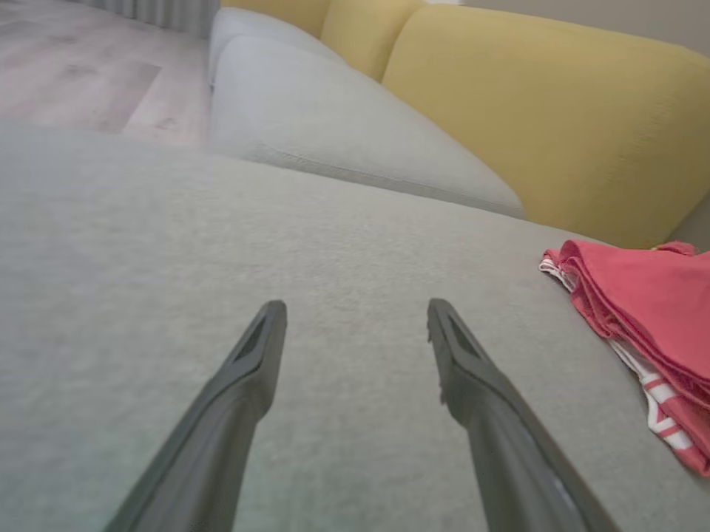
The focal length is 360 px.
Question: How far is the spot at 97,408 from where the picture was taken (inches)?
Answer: I'd say 4.2 inches.

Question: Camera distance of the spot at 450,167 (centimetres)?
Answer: 63.4 centimetres, roughly.

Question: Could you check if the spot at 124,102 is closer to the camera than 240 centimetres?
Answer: Yes.

